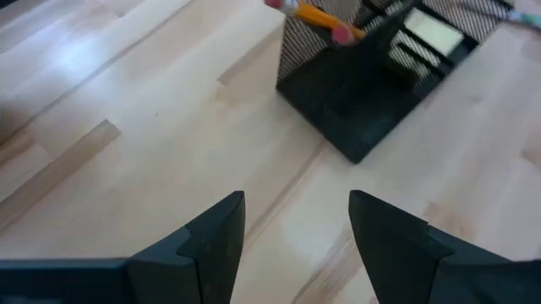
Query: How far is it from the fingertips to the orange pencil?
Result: 138 millimetres.
